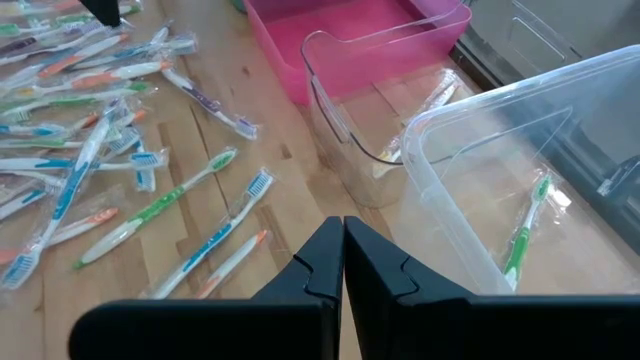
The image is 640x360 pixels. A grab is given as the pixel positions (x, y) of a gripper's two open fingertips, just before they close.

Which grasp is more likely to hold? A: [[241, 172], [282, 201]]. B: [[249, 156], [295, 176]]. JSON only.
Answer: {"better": "A", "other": "misses"}

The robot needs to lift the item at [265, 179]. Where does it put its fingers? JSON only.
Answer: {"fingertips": [[245, 179], [275, 197]]}

